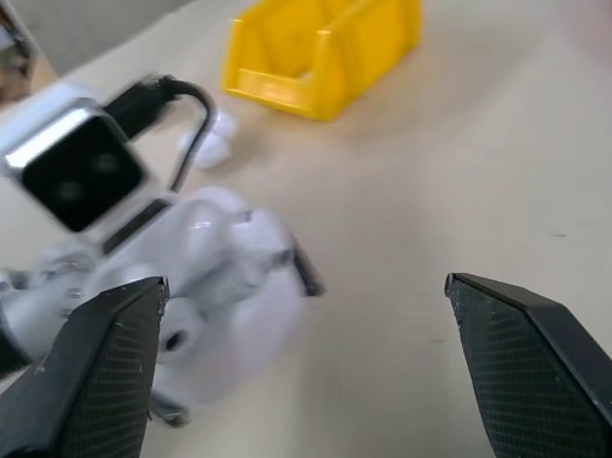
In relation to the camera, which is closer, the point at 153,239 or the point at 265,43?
the point at 153,239

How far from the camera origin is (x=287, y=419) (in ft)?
0.756

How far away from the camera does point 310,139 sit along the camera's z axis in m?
0.395

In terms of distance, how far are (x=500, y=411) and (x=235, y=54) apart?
404mm

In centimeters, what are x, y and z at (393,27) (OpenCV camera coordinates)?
(7.4, -17.1, 42.1)

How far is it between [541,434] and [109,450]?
0.061 m

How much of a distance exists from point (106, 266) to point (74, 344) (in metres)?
0.129

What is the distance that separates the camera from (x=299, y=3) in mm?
467

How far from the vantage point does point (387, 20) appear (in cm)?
41.1

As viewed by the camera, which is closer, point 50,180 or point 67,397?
point 67,397

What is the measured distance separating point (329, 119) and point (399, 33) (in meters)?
0.104

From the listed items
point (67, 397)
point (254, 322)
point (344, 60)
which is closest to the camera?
point (67, 397)

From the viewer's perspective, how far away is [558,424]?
65mm

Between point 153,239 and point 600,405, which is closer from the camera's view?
point 600,405

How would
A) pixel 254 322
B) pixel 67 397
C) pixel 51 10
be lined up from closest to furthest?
1. pixel 67 397
2. pixel 254 322
3. pixel 51 10

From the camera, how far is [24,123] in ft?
0.572

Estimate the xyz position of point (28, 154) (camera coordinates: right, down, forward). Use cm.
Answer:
(-9.7, -2.6, 16.5)

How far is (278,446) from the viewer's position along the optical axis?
0.222 meters

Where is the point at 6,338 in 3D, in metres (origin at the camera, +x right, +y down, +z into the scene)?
(-0.144, 0.053, 0.222)

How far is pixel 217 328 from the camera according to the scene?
0.159 m

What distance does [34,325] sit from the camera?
0.732 feet

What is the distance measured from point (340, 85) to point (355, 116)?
0.027 meters
